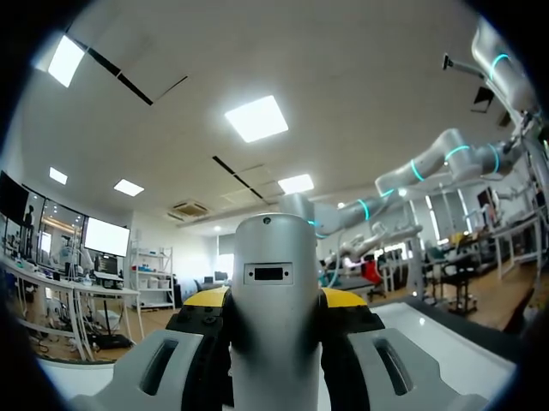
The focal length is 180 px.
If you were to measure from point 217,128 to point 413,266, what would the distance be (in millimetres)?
2964

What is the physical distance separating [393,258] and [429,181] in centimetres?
216.1

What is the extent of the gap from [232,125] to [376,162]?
2557mm

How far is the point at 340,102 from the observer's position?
1771 mm

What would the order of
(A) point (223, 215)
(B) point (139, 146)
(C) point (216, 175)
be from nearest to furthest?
(B) point (139, 146), (C) point (216, 175), (A) point (223, 215)

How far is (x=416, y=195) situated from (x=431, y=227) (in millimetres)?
964

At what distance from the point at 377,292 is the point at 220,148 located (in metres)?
4.575

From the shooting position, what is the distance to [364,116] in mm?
1960

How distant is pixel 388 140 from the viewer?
7.780 ft

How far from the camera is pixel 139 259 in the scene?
3.500m

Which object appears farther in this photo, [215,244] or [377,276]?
[215,244]

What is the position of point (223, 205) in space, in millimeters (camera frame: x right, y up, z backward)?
(-1339, 144, -4261)

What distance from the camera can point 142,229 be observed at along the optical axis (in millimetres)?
3884

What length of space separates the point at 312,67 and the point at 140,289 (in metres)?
5.034

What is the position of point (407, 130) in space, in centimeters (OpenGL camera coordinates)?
(201.4, 127.3, -209.8)

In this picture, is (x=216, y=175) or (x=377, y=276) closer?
(x=216, y=175)

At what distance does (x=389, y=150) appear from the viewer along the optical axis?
2601 mm

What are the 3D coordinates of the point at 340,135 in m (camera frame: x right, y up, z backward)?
(0.890, 1.094, -2.336)

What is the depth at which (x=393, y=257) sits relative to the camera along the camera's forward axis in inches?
152.12

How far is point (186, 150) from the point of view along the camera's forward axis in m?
2.271

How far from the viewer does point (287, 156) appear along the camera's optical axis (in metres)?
2.729

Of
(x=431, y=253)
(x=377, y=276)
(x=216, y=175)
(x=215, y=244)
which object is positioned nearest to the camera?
(x=431, y=253)

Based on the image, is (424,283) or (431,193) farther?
(431,193)
